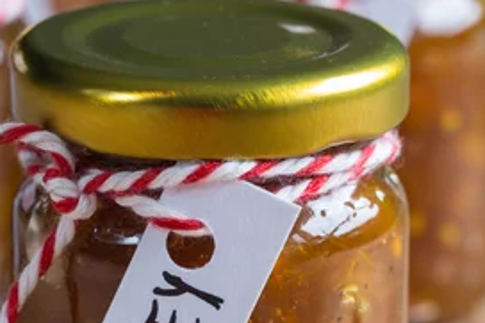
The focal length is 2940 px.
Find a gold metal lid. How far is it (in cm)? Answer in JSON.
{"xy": [209, 79], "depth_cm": 35.4}
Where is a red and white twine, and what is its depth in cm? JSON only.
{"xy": [77, 209], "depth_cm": 35.8}
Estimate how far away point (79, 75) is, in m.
0.359
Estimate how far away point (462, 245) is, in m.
0.458
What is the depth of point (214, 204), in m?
0.355
